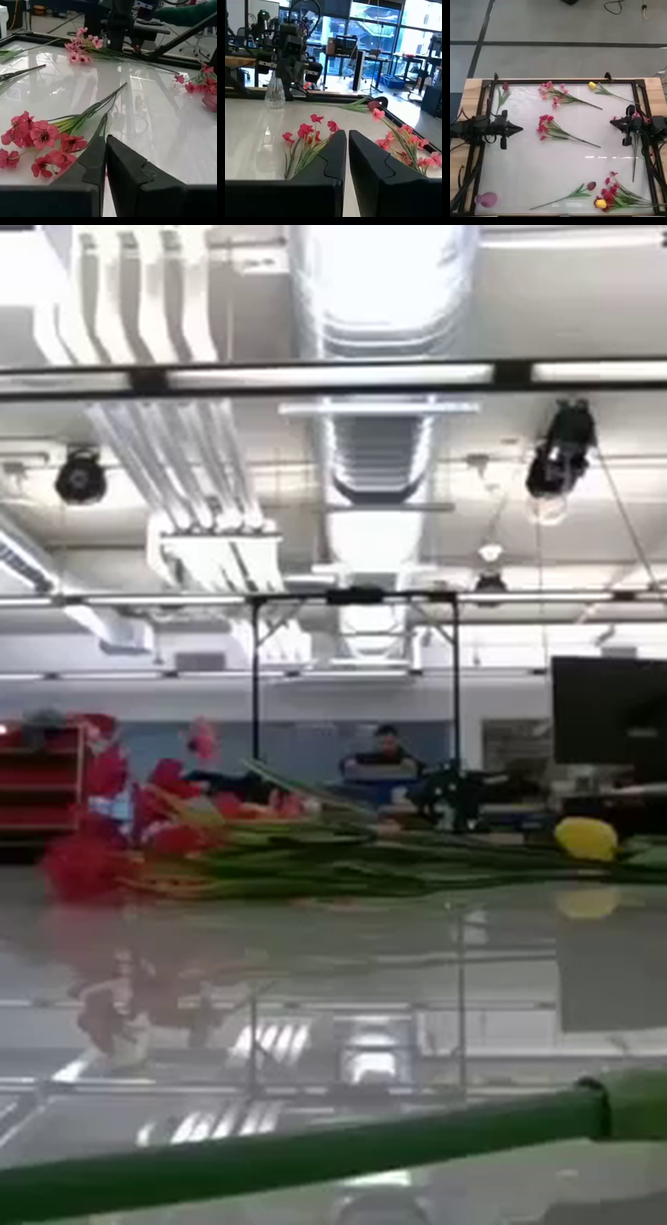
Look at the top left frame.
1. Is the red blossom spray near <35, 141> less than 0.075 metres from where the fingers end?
No
